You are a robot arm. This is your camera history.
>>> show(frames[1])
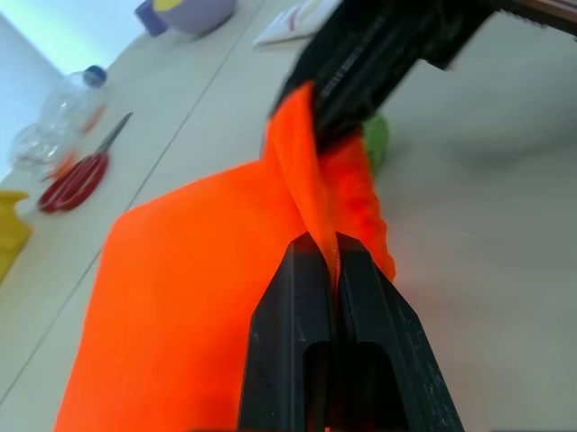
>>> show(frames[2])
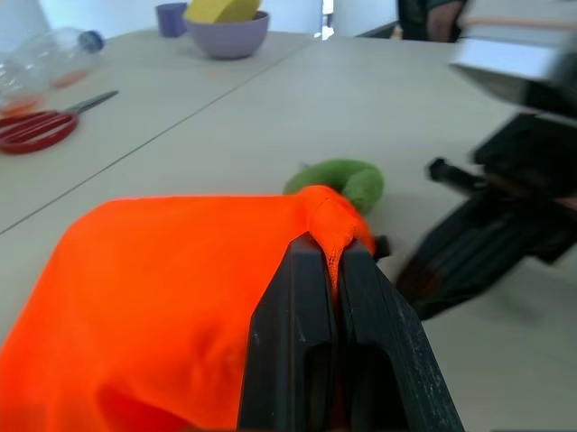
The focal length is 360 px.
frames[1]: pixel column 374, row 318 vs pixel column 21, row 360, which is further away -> Pixel column 21, row 360 is the farther one.
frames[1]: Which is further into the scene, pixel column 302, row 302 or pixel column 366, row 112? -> I think pixel column 366, row 112.
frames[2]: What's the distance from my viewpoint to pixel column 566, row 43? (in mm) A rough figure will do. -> 103 mm.
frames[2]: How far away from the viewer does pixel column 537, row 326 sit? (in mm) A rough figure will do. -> It's about 156 mm away.
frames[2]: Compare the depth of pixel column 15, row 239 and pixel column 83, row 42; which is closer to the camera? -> Pixel column 15, row 239, I think.
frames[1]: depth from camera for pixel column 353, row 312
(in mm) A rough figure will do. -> It's 64 mm away.
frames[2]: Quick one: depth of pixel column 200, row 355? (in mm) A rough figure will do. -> 107 mm, roughly.
